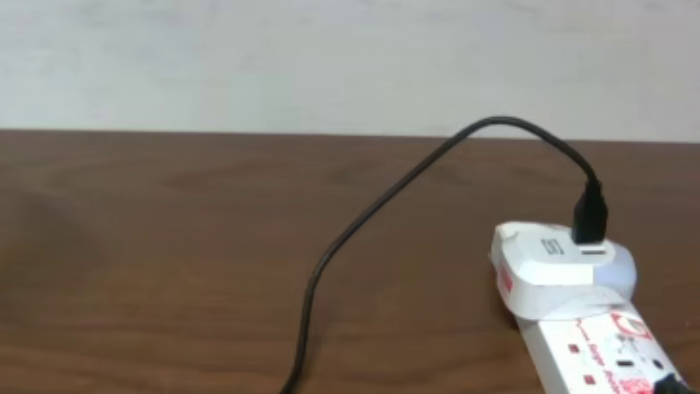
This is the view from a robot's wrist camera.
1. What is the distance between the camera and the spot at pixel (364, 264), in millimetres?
428
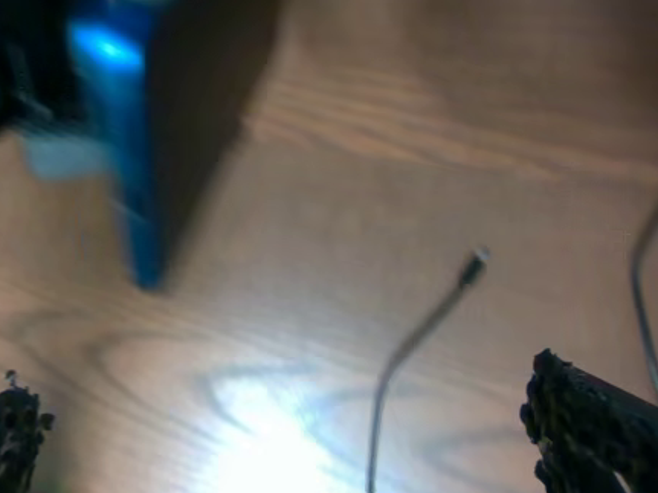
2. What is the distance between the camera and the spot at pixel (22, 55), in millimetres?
159
